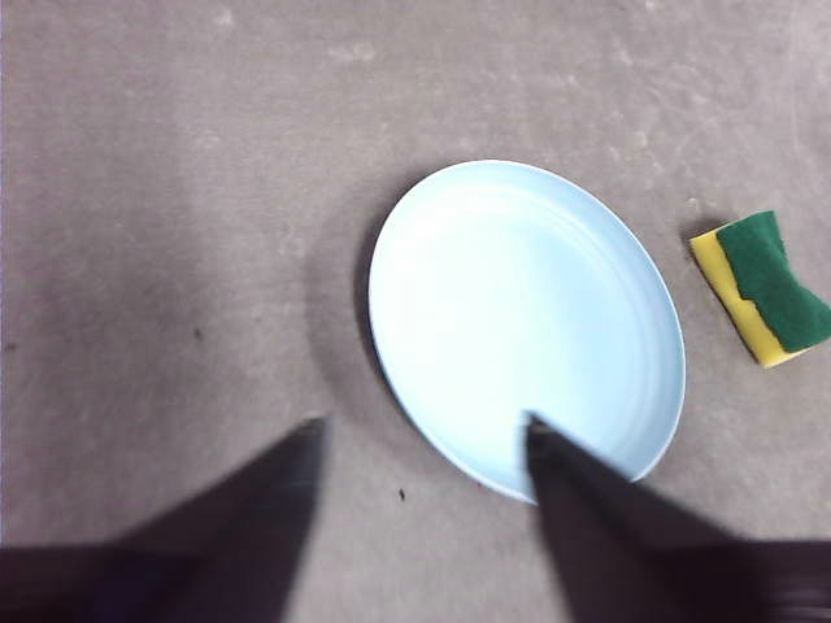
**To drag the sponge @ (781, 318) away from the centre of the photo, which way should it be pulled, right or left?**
right

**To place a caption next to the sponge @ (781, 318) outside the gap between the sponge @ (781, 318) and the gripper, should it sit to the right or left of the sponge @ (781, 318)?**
right

